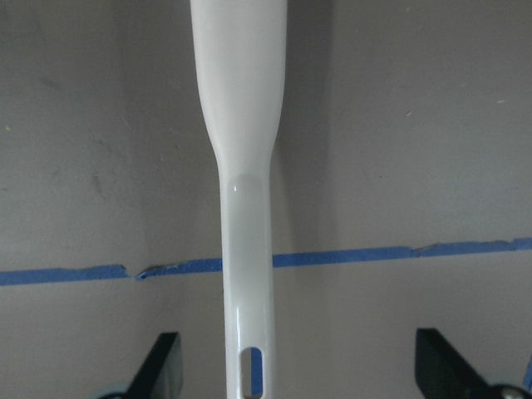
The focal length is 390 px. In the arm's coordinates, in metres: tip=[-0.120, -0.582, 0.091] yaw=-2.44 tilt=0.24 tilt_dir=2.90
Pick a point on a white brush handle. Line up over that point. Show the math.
White brush handle: pixel (238, 33)
Going straight down, the gripper lands at: (265, 245)
Error right in the picture ≈ -0.017 m
Error up in the picture ≈ 0.121 m
Picture right, in the arm's axes = (cos(yaw), sin(yaw)) = (cos(-2.44), sin(-2.44)) = (-0.764, -0.645)
Picture up, in the arm's axes = (-sin(yaw), cos(yaw)) = (0.645, -0.764)
Move = error right × picture right + error up × picture up = -0.017 × (-0.764, -0.645) + 0.121 × (0.645, -0.764) = (0.091, -0.081) m
New position = tip + move = (-0.120, -0.582) + (0.091, -0.081) = (-0.029, -0.663) m
Length of the move = √(0.091² + (-0.081)²) = 0.122 m
Lined up to begin with (within 0.02 m)? 0.122 ≥ 0.02, so no
